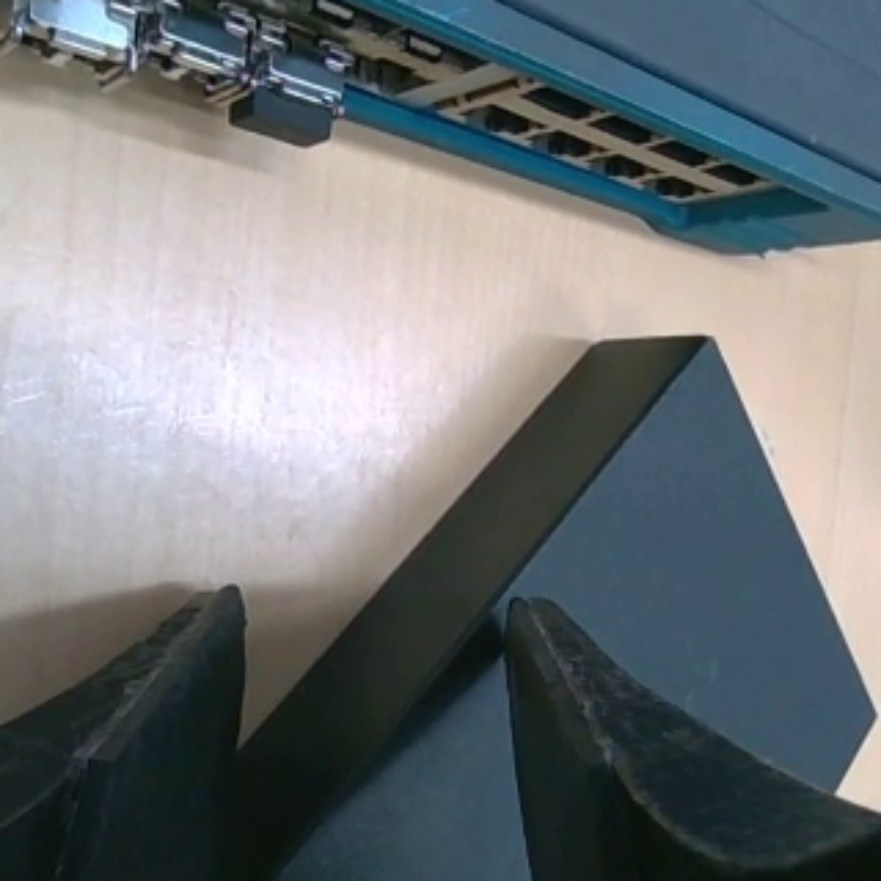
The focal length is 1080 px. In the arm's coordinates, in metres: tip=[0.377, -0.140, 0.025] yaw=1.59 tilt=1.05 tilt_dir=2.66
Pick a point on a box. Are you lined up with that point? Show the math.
Box: at (686, 565)
Spot straight below the gripper: (313, 604)
Gap right in the picture ~ 0.058 m
Gap up in the picture ~ 0.004 m
Picture right, in the arm's axes = (cos(yaw), sin(yaw)) = (cos(1.59), sin(1.59)) = (-0.019, 1.000)
Picture up, in the arm's axes = (-sin(yaw), cos(yaw)) = (-1.000, -0.019)
Move = gap right * picture right + gap up * picture up = 0.058 * (-0.019, 1.000) + 0.004 * (-1.000, -0.019) = (-0.005, 0.058) m
New position = tip + move = (0.377, -0.140) + (-0.005, 0.058) = (0.372, -0.082) m
Distance to move = sqrt((-0.005)**2 + 0.058**2) = 0.058 m
Lined up (within 0.02 m)? 0.058 >= 0.02, so no
